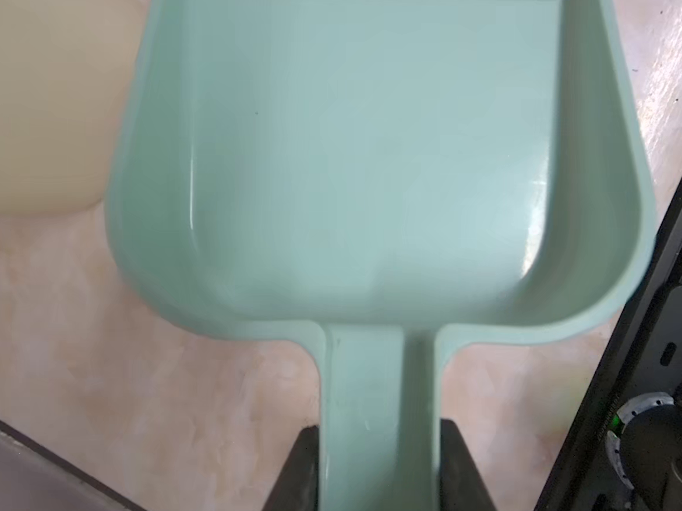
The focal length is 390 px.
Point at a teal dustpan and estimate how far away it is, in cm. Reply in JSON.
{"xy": [382, 193], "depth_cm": 12.7}
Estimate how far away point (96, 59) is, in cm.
25.7
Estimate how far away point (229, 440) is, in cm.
33.6
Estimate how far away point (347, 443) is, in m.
0.082
